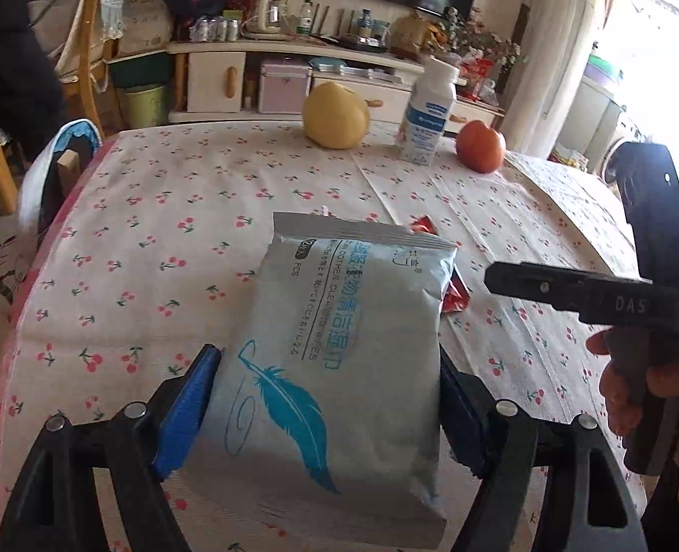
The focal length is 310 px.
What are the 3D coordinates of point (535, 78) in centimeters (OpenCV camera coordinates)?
(114.7, -110.2, 123.3)

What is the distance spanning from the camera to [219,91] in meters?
1.082

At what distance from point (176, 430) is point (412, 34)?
1.797 m

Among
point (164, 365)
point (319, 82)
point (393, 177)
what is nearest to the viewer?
point (164, 365)

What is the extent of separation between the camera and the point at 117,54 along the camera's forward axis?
854mm

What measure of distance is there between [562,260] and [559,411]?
8.02 inches

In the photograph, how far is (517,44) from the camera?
4.190ft

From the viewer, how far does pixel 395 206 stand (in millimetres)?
289

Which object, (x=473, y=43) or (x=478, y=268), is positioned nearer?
(x=478, y=268)

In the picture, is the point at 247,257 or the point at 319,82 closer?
the point at 247,257

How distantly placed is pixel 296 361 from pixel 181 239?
156 mm

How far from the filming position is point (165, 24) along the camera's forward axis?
2.763ft

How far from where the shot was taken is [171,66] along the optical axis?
3.172ft

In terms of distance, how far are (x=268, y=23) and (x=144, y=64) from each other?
1.889 feet

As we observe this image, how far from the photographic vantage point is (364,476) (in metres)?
0.079

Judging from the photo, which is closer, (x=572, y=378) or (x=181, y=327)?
(x=181, y=327)

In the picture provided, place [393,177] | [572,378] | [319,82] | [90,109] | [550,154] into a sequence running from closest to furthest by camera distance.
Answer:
[572,378], [393,177], [90,109], [319,82], [550,154]

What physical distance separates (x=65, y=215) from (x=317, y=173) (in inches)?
10.05

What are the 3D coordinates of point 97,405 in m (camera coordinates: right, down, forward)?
(-0.127, 0.071, 0.116)

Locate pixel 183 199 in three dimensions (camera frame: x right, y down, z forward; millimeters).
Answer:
(-134, -65, 236)

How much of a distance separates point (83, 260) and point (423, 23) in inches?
71.32

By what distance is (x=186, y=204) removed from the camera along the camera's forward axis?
233mm

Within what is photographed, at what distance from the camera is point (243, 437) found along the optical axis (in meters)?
0.085
